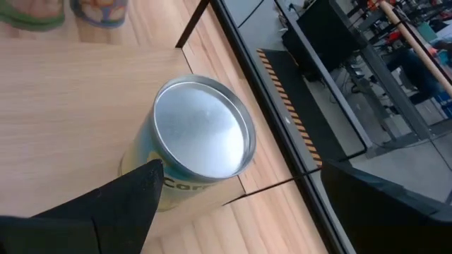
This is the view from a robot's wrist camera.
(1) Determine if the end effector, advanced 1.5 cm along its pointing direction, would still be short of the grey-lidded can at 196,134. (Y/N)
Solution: Y
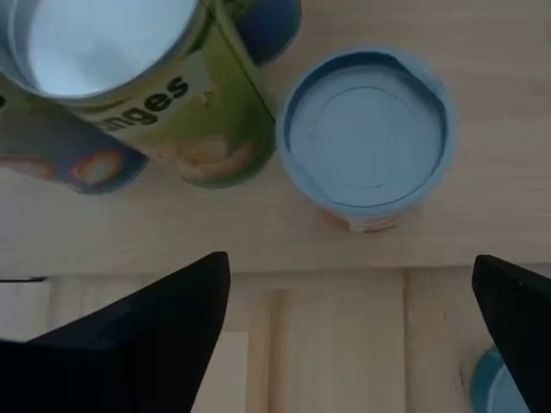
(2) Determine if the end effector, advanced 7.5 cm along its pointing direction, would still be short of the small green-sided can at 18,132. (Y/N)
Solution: N
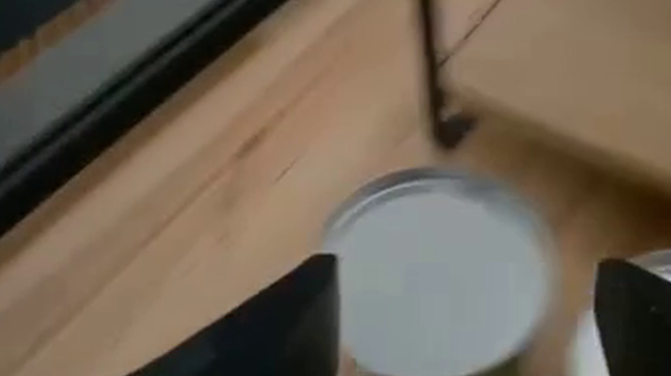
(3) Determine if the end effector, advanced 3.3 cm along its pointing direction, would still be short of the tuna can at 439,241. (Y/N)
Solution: Y
